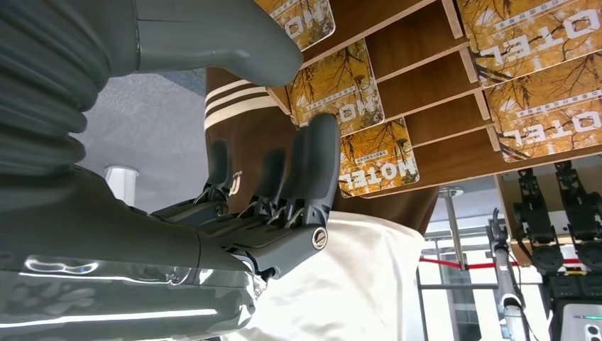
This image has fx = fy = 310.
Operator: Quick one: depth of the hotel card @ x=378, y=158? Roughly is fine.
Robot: 18 cm.
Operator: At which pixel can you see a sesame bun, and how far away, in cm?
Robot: I don't see a sesame bun.
